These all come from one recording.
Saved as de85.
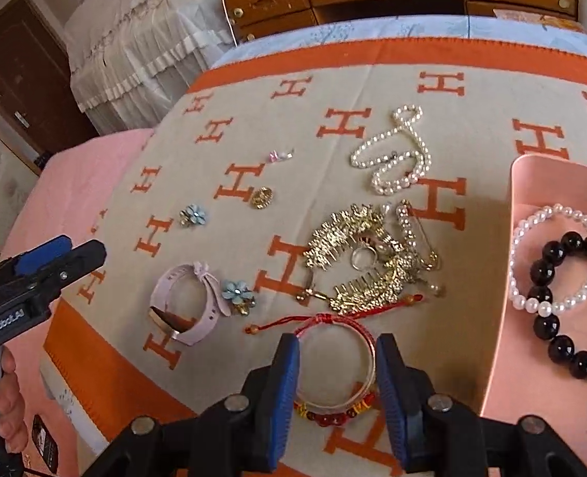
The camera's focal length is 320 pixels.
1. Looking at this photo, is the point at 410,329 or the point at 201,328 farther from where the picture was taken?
the point at 201,328
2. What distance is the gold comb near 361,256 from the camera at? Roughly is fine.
20 cm
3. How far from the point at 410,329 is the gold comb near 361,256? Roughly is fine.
6 cm
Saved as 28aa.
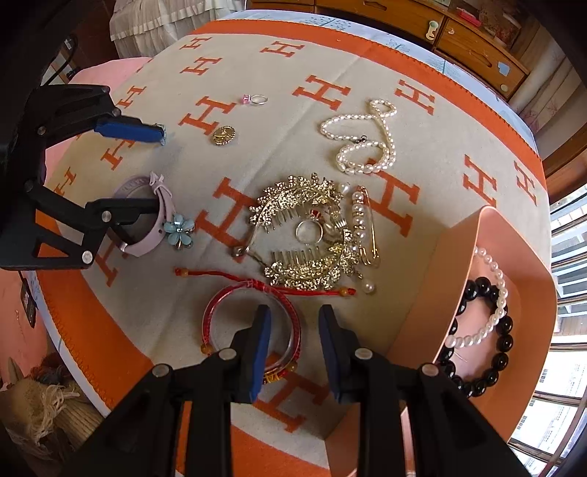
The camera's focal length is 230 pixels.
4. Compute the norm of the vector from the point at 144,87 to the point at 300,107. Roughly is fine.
24 cm
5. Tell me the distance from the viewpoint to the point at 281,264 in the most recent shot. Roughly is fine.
13 cm
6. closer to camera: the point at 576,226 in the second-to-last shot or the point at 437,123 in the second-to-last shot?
the point at 576,226 in the second-to-last shot
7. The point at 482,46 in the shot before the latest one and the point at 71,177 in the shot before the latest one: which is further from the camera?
the point at 71,177 in the shot before the latest one
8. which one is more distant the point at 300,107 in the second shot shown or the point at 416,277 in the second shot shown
the point at 300,107 in the second shot shown
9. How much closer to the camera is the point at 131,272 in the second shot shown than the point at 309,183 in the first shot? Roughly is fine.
11 cm
